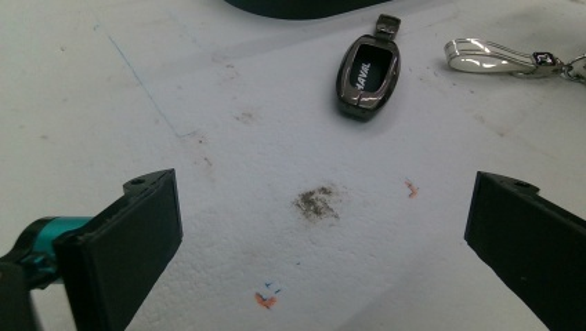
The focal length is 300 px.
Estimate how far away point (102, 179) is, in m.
0.156
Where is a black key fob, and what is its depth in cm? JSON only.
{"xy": [371, 62], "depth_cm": 22.4}
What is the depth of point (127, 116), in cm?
18.5
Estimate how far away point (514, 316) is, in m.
0.134
